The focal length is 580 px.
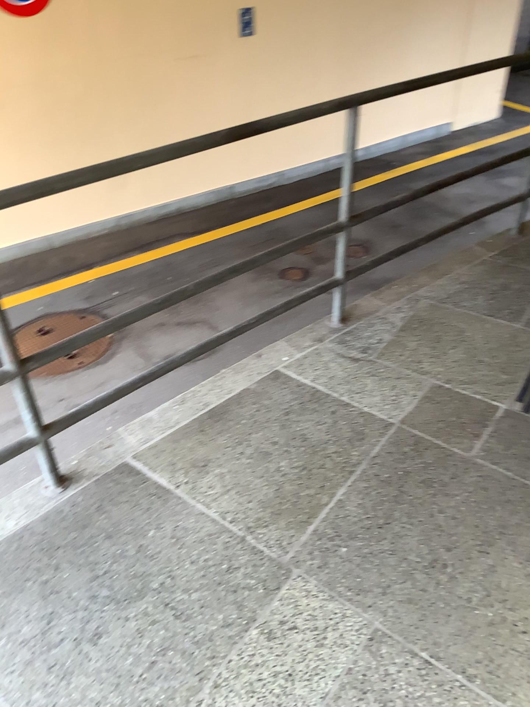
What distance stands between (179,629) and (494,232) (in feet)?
8.14

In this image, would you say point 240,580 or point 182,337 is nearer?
point 240,580

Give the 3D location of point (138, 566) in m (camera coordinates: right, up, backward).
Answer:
(-0.35, -0.61, -1.62)

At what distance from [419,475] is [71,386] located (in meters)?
2.42

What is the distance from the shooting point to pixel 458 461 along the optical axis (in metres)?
1.90

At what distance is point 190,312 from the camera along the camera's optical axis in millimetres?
4305

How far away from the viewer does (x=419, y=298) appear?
8.98 feet

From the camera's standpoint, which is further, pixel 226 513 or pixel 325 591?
pixel 226 513

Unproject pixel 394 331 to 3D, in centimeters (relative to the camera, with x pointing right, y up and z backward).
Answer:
(56, 6, -252)

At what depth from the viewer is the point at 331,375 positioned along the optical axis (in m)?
2.27

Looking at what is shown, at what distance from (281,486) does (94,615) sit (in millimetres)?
649

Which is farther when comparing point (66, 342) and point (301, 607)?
point (66, 342)

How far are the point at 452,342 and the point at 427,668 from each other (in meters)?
1.37

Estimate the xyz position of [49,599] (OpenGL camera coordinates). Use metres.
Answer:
(-0.57, -0.67, -1.55)

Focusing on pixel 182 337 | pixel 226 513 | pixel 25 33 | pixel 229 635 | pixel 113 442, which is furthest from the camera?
pixel 25 33

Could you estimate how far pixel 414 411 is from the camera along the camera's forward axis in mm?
2098

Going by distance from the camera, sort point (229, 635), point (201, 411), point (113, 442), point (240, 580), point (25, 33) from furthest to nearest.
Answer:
point (25, 33), point (201, 411), point (113, 442), point (240, 580), point (229, 635)

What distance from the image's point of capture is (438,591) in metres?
1.54

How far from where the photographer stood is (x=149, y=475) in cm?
189

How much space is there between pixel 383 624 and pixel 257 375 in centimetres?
107

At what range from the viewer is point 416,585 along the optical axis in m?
1.55

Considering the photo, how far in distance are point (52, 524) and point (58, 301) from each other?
9.31 feet

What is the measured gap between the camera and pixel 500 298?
8.82 feet
